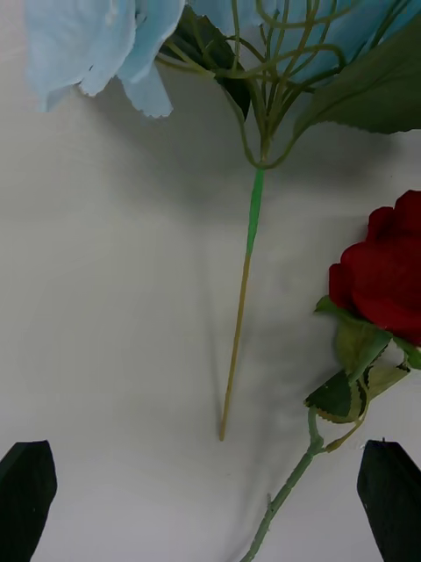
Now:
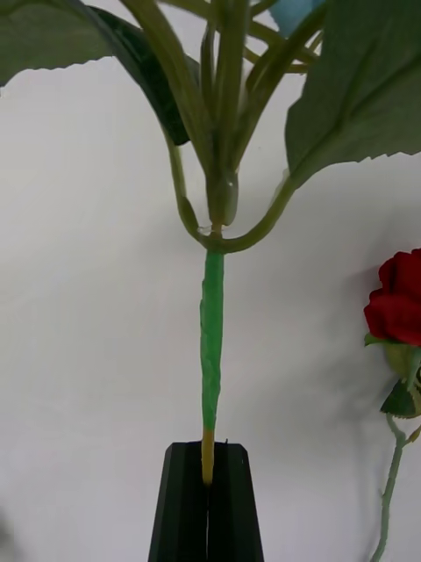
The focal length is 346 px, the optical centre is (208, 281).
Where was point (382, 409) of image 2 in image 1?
[308, 400]
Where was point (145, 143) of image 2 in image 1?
out of view
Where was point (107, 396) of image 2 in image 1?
out of view
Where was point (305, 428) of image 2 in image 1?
[205, 397]
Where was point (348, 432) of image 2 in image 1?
[256, 419]
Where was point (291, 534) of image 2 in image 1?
[146, 518]
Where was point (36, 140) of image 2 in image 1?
out of view
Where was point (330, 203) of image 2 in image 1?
hidden
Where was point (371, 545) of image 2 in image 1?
[236, 555]
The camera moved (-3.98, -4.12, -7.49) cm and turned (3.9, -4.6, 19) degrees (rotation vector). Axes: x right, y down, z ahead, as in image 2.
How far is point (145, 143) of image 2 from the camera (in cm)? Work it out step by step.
Same point in image 1: out of view, so can't triangulate
Depth ≈ 24.7 cm
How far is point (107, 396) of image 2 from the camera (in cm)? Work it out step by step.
Same point in image 1: out of view, so can't triangulate
Depth ≈ 27.7 cm
